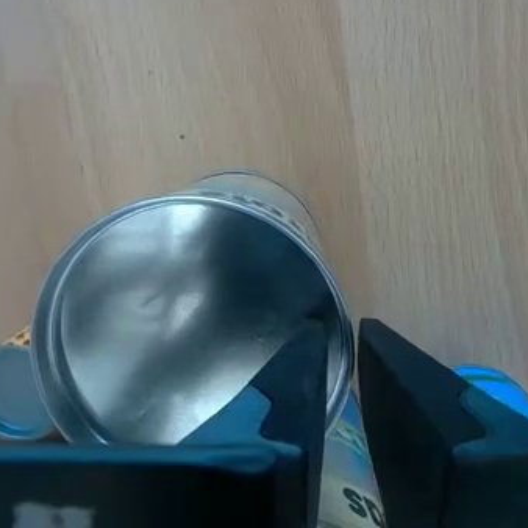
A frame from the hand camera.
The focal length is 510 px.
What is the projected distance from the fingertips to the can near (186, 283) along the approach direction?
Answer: around 0.019 meters
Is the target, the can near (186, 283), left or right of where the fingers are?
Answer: left
